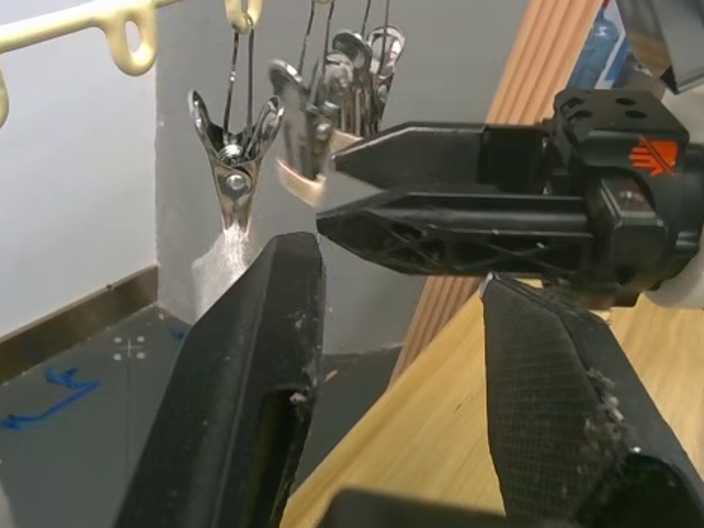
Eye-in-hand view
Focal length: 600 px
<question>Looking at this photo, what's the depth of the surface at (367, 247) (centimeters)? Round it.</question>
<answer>15 centimeters.</answer>
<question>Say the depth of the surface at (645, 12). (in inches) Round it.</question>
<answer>5 inches.</answer>
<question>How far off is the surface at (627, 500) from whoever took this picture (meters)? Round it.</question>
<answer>0.06 meters.</answer>
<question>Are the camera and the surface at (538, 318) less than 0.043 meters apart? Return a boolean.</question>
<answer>False</answer>
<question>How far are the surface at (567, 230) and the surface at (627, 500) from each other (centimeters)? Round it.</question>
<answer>9 centimeters.</answer>
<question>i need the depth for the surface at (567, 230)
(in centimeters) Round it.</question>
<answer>14 centimeters.</answer>
